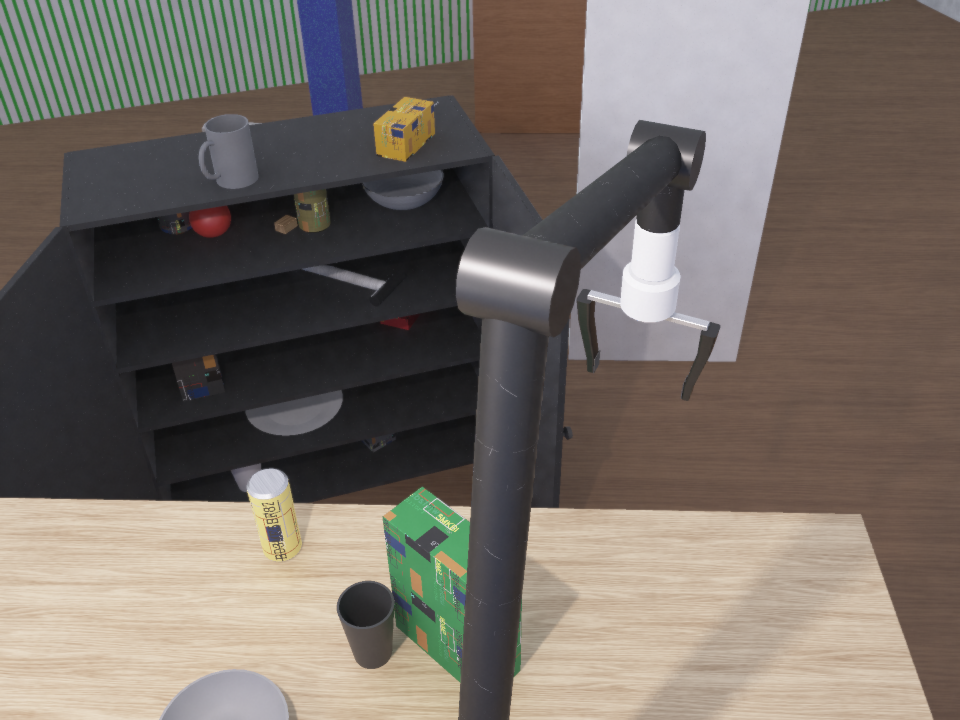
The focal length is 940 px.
Determine whether the surface at (947,599) is positioned farther from the camera than the can at (274,514).
[A] No
[B] Yes
[B]
Please estimate how far the cup at (366,612) lies from the can at (274,514).
[A] 18 cm
[B] 40 cm
[C] 26 cm
[D] 12 cm
[A]
What's the range from the camera to the cup at (366,612)?
[A] 115 cm
[B] 234 cm
[A]
how far away is the surface at (212,711) from the camera in this shot
[A] 11 cm
[B] 109 cm
[C] 50 cm
[D] 23 cm
[B]
Depth reading at the surface at (359,662)?
[A] 114 cm
[B] 77 cm
[C] 247 cm
[D] 168 cm
[A]
